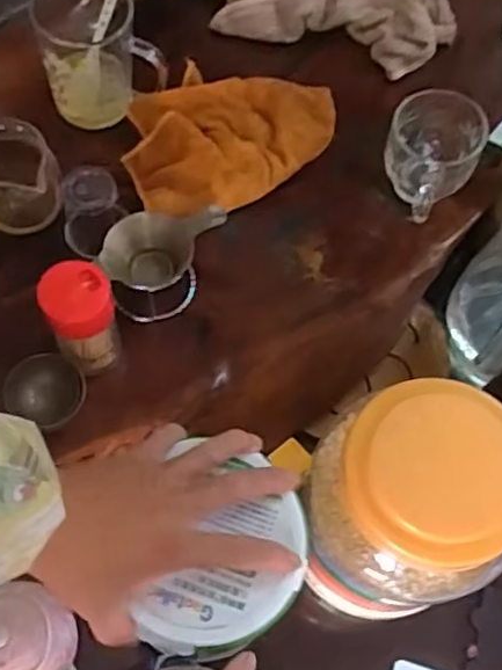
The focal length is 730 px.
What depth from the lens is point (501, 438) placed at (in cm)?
44.4

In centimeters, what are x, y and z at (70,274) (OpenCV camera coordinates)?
(-12.8, -4.2, 51.7)

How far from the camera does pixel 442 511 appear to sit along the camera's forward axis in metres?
0.431

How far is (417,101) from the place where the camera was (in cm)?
64.2

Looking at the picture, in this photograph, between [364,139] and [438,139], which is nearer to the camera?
[438,139]

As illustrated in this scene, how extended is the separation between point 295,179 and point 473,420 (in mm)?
319

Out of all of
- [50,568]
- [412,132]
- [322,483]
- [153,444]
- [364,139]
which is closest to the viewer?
[50,568]

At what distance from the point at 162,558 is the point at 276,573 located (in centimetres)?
7.5

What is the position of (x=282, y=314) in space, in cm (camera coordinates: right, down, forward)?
(2.6, -1.5, 62.3)

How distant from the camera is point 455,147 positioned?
66.5cm

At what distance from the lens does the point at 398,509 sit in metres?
0.436

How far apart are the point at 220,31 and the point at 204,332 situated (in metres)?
0.341

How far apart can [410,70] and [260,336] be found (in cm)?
32.3

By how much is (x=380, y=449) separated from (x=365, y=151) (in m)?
0.370

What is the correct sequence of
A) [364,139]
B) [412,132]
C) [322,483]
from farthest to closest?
[364,139], [412,132], [322,483]

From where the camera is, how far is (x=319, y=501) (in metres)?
0.506

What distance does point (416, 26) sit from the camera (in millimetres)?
724

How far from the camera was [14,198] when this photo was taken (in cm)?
61.5

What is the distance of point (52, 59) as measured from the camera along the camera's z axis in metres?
0.652

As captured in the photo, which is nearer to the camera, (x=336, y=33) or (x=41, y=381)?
(x=41, y=381)

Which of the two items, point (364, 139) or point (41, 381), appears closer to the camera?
point (41, 381)

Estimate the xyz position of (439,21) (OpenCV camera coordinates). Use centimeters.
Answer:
(18.3, -30.2, 75.0)

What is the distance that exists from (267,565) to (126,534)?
83 millimetres
